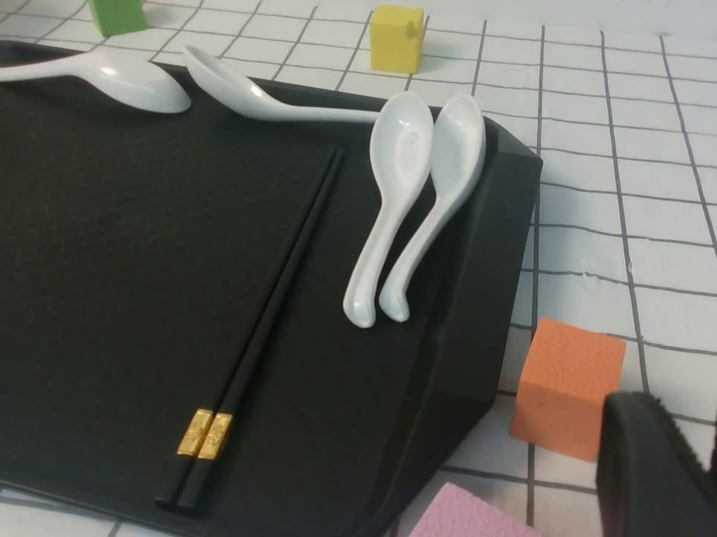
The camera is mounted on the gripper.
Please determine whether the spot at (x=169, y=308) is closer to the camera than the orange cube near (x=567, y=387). No.
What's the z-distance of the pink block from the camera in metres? Looks like 0.206 m.
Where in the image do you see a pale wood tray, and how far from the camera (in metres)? The camera can't see the pale wood tray from here.
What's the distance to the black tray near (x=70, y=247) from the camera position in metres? 0.360 m or so.
